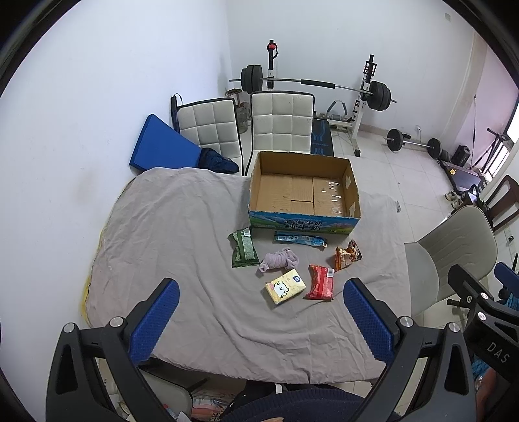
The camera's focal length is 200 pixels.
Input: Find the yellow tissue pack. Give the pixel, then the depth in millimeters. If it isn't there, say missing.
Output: x=285, y=286, 497 millimetres
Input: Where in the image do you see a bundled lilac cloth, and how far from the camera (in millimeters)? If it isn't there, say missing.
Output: x=279, y=259, 542 millimetres
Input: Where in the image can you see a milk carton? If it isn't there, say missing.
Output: missing
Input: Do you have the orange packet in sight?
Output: Yes
